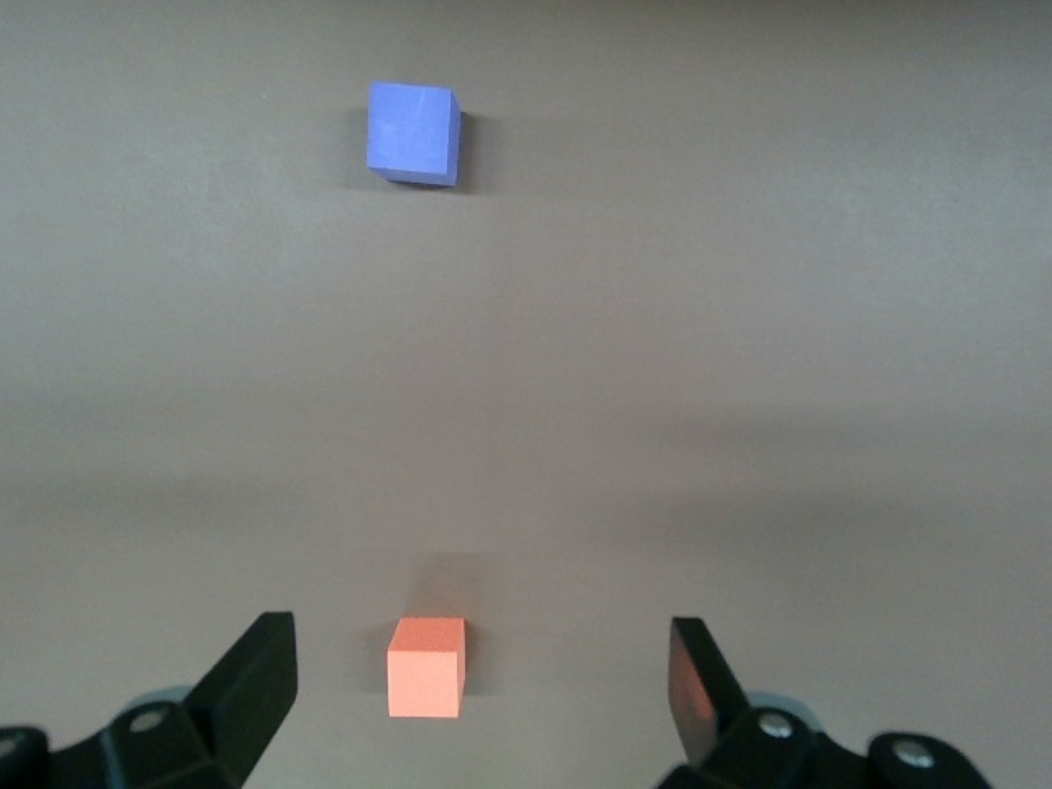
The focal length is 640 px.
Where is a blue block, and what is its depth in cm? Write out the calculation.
Location: (415, 119)
Edges: (410, 182), (415, 86)
Size in pixels = sqrt((415 - 410)^2 + (182 - 86)^2) = 96 px
True size ≈ 6.8 cm
Distance from the camera = focal length * true size / size in pixels = 640 * 6.8 / 96 = 45.3 cm
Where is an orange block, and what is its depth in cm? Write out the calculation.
Location: (424, 653)
Edges: (388, 668), (464, 668)
Size in pixels = 464 - 388 = 76 px
True size ≈ 6.5 cm
Distance from the camera = focal length * true size / size in pixels = 640 * 6.5 / 76 = 54.7 cm
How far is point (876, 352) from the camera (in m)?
0.558
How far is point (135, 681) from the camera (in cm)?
61.1
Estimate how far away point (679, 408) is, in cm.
56.6
